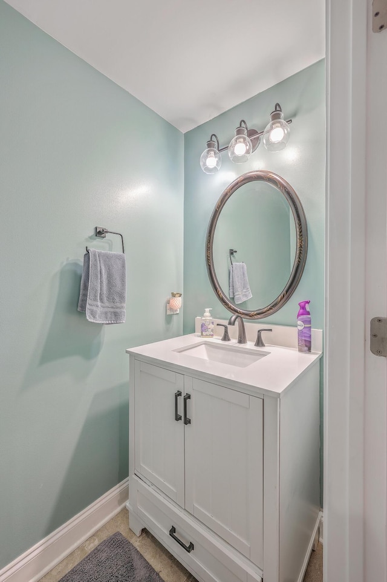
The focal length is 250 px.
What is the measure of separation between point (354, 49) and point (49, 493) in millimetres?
1924

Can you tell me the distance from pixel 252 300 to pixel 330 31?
1.12 m

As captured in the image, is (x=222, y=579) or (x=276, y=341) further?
(x=276, y=341)

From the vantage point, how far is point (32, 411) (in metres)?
1.12

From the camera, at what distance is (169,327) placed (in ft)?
5.87

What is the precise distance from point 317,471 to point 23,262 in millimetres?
1694

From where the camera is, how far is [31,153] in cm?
111

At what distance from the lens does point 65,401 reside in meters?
1.24

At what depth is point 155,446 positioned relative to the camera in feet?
3.85

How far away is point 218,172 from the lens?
166cm

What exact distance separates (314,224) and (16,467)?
1.75m

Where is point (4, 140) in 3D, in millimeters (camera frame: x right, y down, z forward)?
(-769, -614, 1037)

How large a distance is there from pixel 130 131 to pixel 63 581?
2215mm

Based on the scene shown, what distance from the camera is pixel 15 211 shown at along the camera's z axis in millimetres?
1069

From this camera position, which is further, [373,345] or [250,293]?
[250,293]

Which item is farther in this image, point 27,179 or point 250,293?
point 250,293

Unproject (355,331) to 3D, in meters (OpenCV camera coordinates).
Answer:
(0.40, 0.10, 0.62)

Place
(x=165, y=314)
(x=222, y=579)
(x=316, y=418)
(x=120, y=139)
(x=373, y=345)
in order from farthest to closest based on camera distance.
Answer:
(x=165, y=314) > (x=120, y=139) > (x=316, y=418) > (x=222, y=579) > (x=373, y=345)

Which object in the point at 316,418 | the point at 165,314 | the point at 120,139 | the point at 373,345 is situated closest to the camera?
the point at 373,345

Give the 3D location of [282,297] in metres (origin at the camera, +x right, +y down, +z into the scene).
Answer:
(0.48, 0.03, 1.37)

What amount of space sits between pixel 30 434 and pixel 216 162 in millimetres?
1692

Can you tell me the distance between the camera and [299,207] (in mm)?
1323

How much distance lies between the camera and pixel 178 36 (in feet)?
3.89
